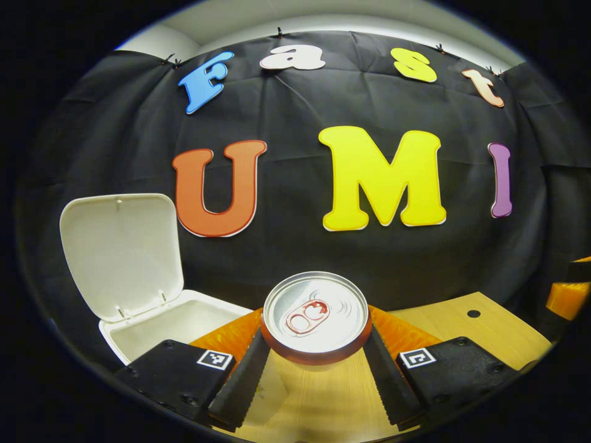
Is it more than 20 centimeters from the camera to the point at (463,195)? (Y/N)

Y

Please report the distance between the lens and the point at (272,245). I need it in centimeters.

48.0 centimeters

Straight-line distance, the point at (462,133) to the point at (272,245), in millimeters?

694 millimeters

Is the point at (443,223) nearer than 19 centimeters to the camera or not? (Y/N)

N

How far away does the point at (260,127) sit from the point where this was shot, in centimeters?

48.2 centimeters

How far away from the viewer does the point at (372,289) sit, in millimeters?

463 millimeters

